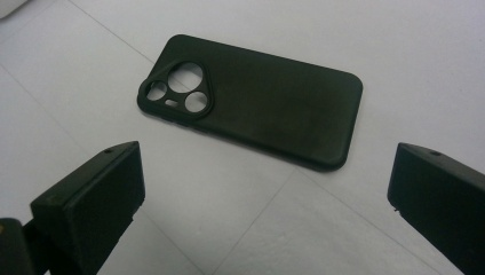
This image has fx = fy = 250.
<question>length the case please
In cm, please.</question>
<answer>around 16.1 cm</answer>
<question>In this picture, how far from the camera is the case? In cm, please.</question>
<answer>around 18.7 cm</answer>
